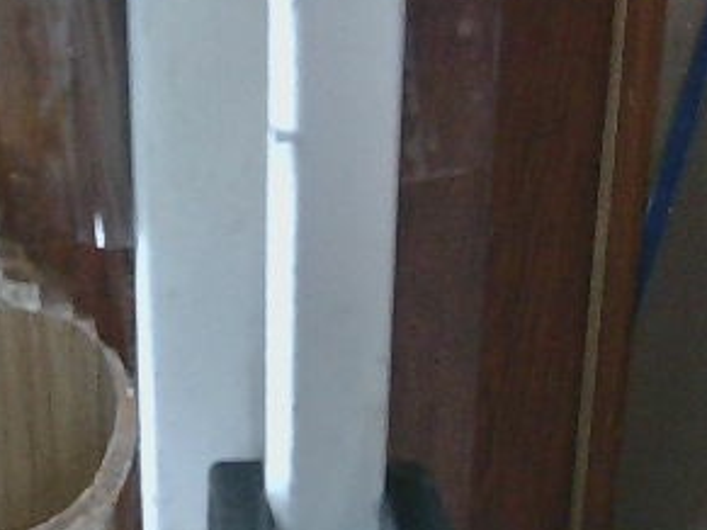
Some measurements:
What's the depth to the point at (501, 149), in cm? About 29.5 cm.
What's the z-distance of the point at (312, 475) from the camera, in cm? About 13.6 cm.
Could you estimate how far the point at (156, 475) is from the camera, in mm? About 161 mm.
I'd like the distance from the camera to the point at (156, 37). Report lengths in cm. About 14.0 cm.
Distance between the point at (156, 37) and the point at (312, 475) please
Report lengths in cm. About 5.7 cm.
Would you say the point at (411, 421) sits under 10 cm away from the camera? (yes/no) No.
